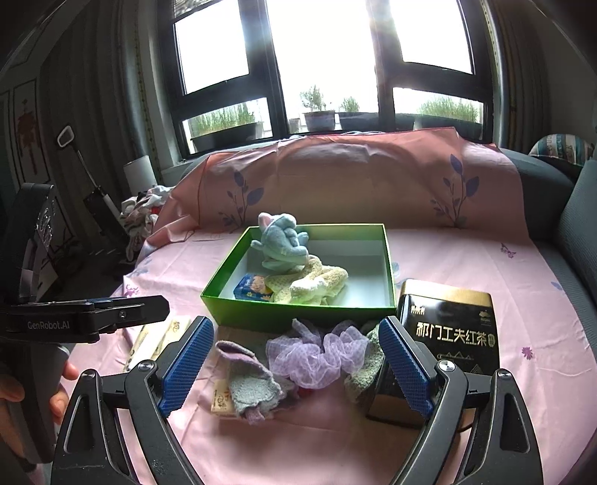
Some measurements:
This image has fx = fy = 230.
- Compare the depth of the grey-green cloth at column 368, row 367 and the spot at column 310, row 302. Which is farther?
(A) the spot at column 310, row 302 (B) the grey-green cloth at column 368, row 367
- A
- From where the camera stands, is the spot at column 236, row 361 or the spot at column 348, row 261 closer?
(A) the spot at column 236, row 361 (B) the spot at column 348, row 261
- A
- Calculate the distance from the spot at column 348, row 261 to the grey-green cloth at column 368, row 367.
(A) 25 cm (B) 38 cm
- A
- Compare the depth of the spot at column 450, row 206 and the spot at column 396, row 281; which is closer to the camera?
(A) the spot at column 396, row 281 (B) the spot at column 450, row 206
- A
- What's the depth of the spot at column 244, row 112 in this frame?
(A) 111 cm (B) 473 cm (C) 292 cm (D) 180 cm
- A
